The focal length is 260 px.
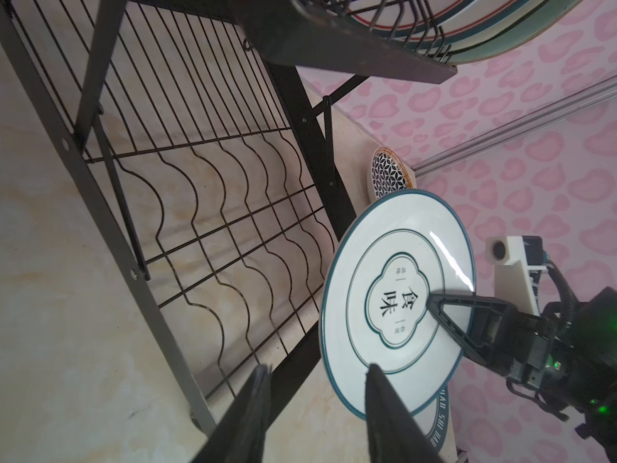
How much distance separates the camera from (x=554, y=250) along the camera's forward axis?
57.6 centimetres

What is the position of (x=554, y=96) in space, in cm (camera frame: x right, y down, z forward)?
(57.7, -29.5, 58.5)

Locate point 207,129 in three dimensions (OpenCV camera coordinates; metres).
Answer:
(-0.117, -0.111, 0.305)

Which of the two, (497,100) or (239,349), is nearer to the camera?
(239,349)

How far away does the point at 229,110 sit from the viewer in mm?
336

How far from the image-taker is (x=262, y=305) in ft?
1.037

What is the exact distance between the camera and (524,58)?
0.498 metres

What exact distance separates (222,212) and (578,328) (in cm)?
39.4

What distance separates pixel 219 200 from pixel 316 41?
243 mm

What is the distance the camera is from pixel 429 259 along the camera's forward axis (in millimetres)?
262

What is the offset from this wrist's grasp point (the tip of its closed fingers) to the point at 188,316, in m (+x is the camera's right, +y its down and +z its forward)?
(-0.121, 0.028, 0.164)

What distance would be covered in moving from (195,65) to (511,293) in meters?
0.441

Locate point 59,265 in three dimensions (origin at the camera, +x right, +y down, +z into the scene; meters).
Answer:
(-0.195, 0.025, 0.209)

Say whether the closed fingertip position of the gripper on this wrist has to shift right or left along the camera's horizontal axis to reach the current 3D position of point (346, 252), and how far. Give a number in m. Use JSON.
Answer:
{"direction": "right", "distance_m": 0.027}

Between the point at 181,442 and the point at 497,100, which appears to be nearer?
the point at 181,442

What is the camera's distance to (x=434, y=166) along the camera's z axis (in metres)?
0.796

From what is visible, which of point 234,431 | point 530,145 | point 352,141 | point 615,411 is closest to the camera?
point 234,431

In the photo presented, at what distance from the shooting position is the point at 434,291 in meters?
0.273

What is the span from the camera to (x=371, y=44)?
100 millimetres

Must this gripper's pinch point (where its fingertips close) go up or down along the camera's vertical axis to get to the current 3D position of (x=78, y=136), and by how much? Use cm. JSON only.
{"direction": "up", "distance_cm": 10.9}

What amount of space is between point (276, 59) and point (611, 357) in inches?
14.77

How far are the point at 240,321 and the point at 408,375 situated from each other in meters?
0.183

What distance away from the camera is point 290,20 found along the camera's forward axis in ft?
0.224

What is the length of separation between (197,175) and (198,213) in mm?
40

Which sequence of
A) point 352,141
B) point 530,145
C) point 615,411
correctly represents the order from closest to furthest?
point 615,411 → point 352,141 → point 530,145

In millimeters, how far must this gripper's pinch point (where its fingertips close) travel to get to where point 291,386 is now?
188

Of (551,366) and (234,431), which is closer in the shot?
(234,431)
